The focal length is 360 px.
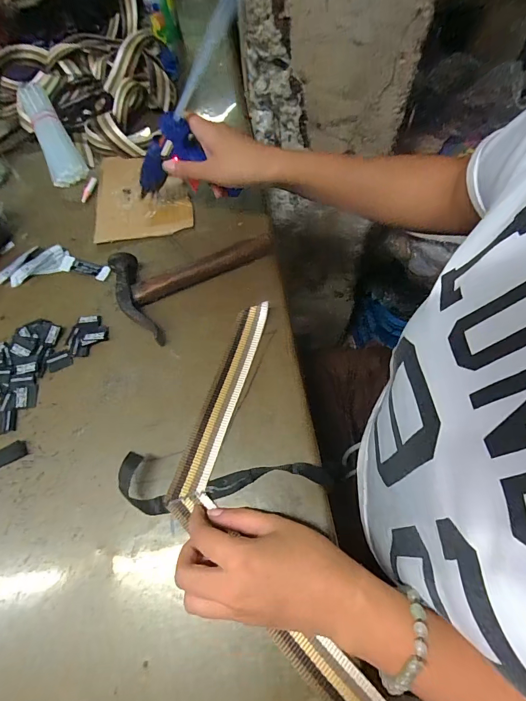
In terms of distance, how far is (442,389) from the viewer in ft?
0.707

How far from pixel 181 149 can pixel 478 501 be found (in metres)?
0.419

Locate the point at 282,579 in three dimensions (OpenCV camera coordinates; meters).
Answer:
(0.013, 0.149, 0.235)

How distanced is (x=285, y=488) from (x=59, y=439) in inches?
8.77

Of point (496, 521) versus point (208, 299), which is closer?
point (496, 521)

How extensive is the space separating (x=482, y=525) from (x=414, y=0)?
0.506 m

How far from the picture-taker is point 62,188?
51.5 centimetres

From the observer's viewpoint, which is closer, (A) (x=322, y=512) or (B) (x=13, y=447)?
(A) (x=322, y=512)

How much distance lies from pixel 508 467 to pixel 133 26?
2.947 feet

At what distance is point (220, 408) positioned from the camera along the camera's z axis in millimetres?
357

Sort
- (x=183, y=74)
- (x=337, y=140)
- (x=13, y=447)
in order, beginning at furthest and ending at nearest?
(x=183, y=74) > (x=337, y=140) > (x=13, y=447)

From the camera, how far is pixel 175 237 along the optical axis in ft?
1.524

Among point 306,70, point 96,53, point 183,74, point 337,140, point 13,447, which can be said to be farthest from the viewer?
point 183,74

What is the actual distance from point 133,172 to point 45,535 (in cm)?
45.5

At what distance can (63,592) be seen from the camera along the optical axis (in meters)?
0.291

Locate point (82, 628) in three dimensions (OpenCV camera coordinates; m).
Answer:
(-0.140, 0.216, 0.281)

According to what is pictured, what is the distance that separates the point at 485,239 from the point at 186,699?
0.371 metres

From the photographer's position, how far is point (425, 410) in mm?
227

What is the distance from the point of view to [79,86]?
59.1 centimetres

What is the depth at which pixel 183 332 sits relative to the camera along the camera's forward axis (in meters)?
0.401

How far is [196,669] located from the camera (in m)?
0.265

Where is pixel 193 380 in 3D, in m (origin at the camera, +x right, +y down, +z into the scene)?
(-0.072, 0.031, 0.375)
